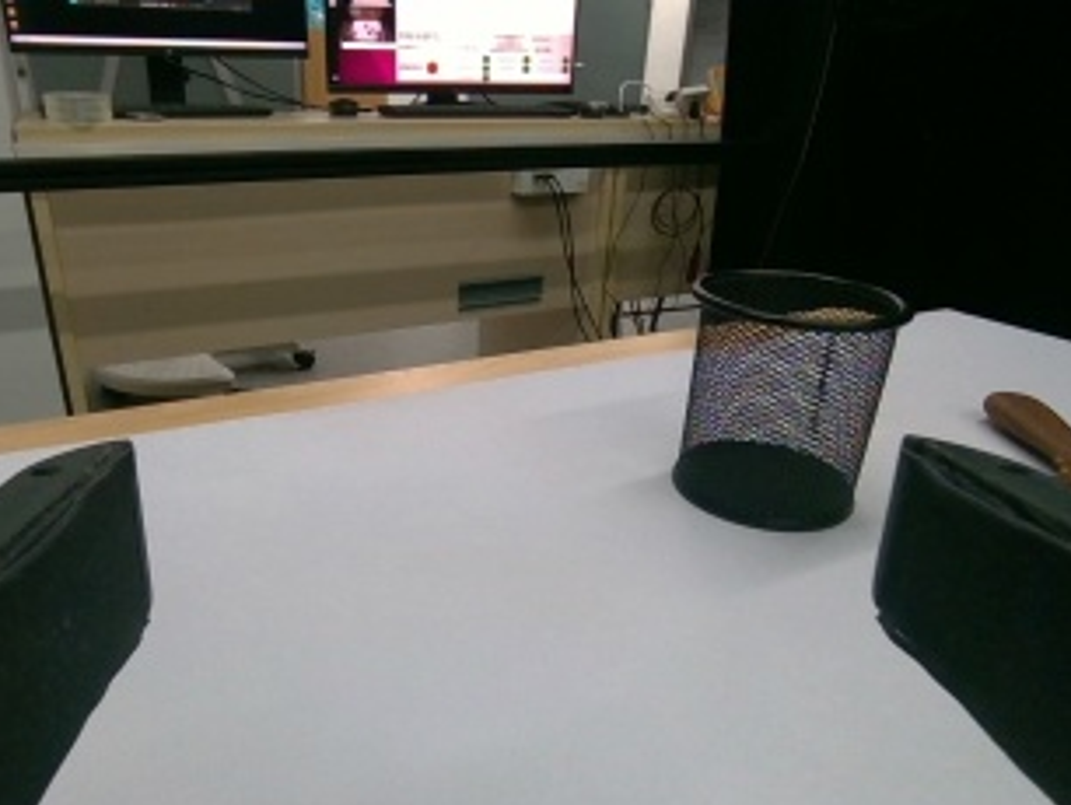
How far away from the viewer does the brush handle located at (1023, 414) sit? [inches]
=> The brush handle located at (1023, 414) appears at a camera distance of 16.5in.
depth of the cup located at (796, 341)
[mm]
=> The z-distance from the camera to the cup located at (796, 341) is 301mm.
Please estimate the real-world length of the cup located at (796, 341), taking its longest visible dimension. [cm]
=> At full length, the cup located at (796, 341) measures close to 12.4cm.
